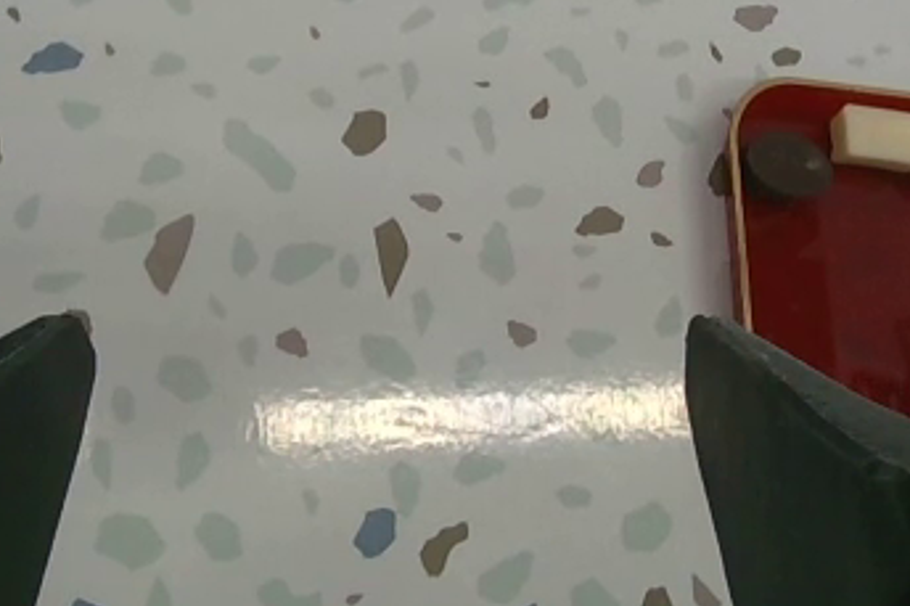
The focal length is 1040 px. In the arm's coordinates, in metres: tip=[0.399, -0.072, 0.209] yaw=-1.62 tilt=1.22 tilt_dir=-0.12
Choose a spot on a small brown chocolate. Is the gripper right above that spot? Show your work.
Small brown chocolate: pixel (784, 165)
Spot straight below the gripper: (287, 465)
Error right in the image ≈ 0.176 m
Error up in the image ≈ 0.109 m
Image right, in the arm's axes = (cos(yaw), sin(yaw)) = (cos(-1.62), sin(-1.62)) = (-0.049, -0.999)
Image up, in the arm's axes = (-sin(yaw), cos(yaw)) = (0.999, -0.049)
Move = error right · image right + error up · image up = 0.176 · (-0.049, -0.999) + 0.109 · (0.999, -0.049) = (0.100, -0.181) m
Goal = tip + move = (0.399, -0.072) + (0.100, -0.181) = (0.499, -0.253) m
Distance to move = √(0.100² + (-0.181)²) = 0.207 m
Lined up (within 0.02 m)? 0.207 ≥ 0.02, so no
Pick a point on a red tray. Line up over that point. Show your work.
Red tray: pixel (855, 279)
Spot straight below the gripper: (287, 465)
Error right in the image ≈ 0.210 m
Error up in the image ≈ 0.071 m
Image right, in the arm's axes = (cos(yaw), sin(yaw)) = (cos(-1.62), sin(-1.62)) = (-0.049, -0.999)
Image up, in the arm's axes = (-sin(yaw), cos(yaw)) = (0.999, -0.049)
Move = error right · image right + error up · image up = 0.210 · (-0.049, -0.999) + 0.071 · (0.999, -0.049) = (0.061, -0.213) m
Goal = tip + move = (0.399, -0.072) + (0.061, -0.213) = (0.460, -0.285) m
Distance to move = √(0.061² + (-0.213)²) = 0.222 m
Lined up to begin with (within 0.02 m)? 0.222 ≥ 0.02, so no
